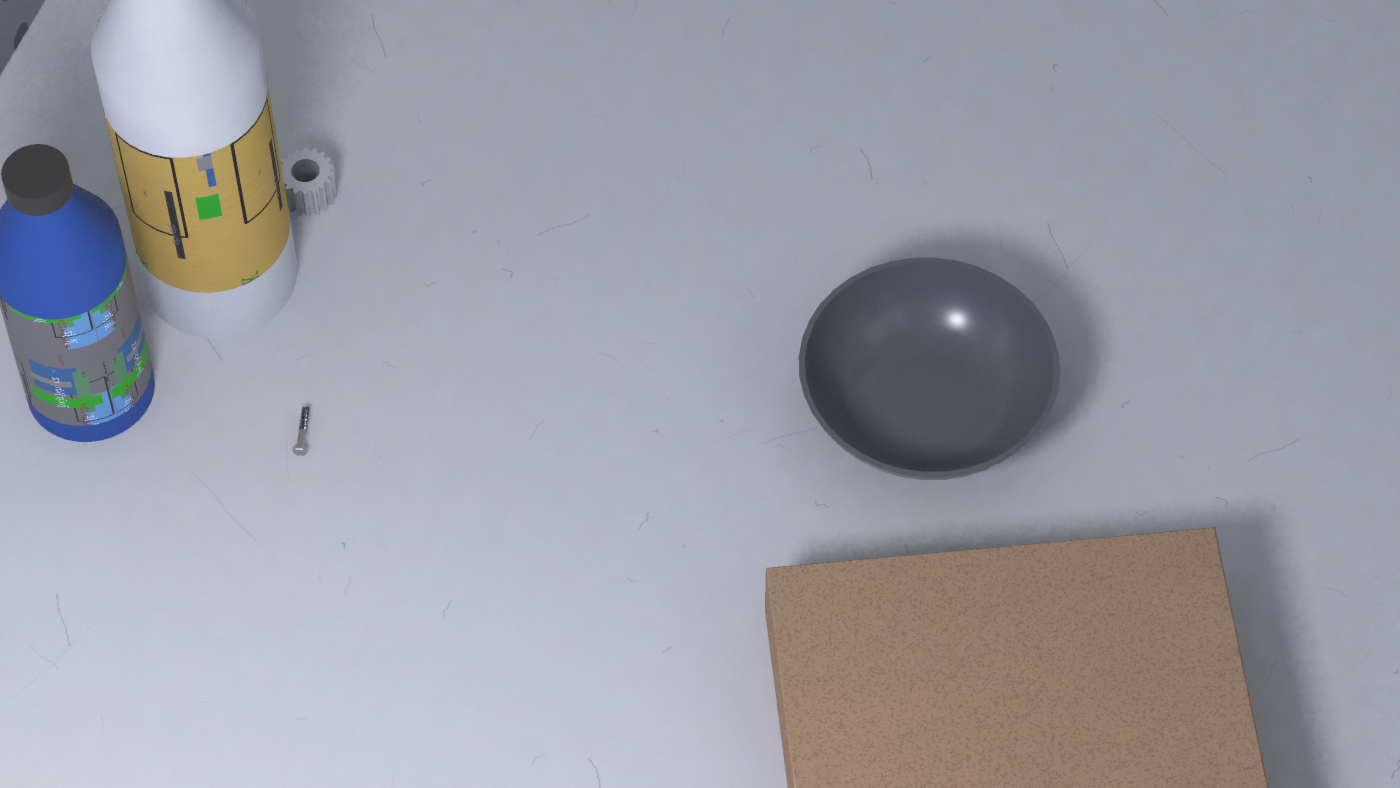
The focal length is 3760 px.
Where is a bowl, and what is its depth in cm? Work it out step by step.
Location: (929, 368)
Opposite edges: (799, 369), (1059, 369)
Size in the image = 1059 - 799 = 260 px
True size ≈ 12.3 cm
Distance = focal length * true size / size in the image = 3760 * 12.3 / 260 = 177.9 cm
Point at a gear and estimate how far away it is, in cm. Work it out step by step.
Location: (309, 181)
Opposite edges: (304, 148), (315, 213)
Size in the image = sqrt((315 - 304)^2 + (213 - 148)^2) = 66 px
True size ≈ 3.3 cm
Distance = focal length * true size / size in the image = 3760 * 3.3 / 66 = 188.0 cm
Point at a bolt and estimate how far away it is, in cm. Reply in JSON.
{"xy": [302, 432], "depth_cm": 179.8}
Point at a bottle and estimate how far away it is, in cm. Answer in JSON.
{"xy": [70, 302], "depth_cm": 170.2}
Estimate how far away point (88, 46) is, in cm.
192.9
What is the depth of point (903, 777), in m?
1.660
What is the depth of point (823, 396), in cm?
179.2
